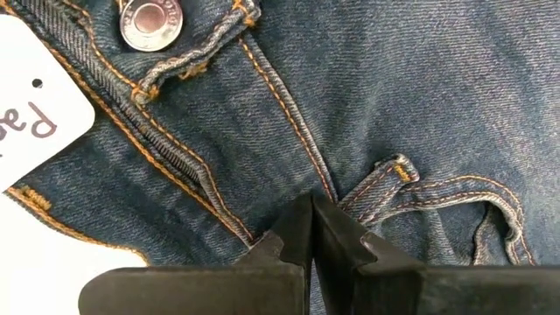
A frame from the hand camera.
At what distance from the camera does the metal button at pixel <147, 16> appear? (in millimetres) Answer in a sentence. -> The depth of the metal button at pixel <147, 16> is 86 mm.
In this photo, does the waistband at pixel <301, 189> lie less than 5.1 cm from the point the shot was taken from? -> No.
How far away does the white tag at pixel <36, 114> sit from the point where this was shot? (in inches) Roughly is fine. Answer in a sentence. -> From the viewpoint of this photo, the white tag at pixel <36, 114> is 3 in away.
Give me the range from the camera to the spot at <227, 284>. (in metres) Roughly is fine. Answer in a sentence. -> Along the camera's viewing axis, the spot at <227, 284> is 0.04 m out.
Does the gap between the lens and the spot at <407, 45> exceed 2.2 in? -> Yes.
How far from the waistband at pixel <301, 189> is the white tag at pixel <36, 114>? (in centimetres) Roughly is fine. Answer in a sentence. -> The straight-line distance between the white tag at pixel <36, 114> and the waistband at pixel <301, 189> is 9 cm.
